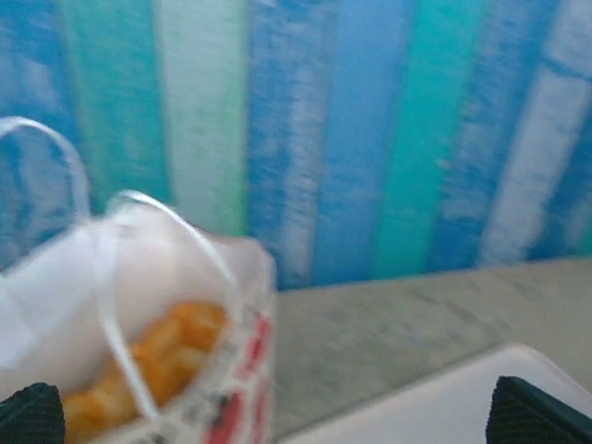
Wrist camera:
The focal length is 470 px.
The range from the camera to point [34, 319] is 30.1 centimeters.
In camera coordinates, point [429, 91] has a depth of 60.5 centimeters.
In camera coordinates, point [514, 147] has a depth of 68.0 centimeters.
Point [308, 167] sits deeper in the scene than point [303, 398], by 8.7 centimeters.
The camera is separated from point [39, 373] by 30.4 centimeters.
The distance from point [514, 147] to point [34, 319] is 63.5 centimeters.
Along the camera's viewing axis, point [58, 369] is 32.2 centimeters out.
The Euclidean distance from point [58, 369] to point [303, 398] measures 29.1 centimeters.
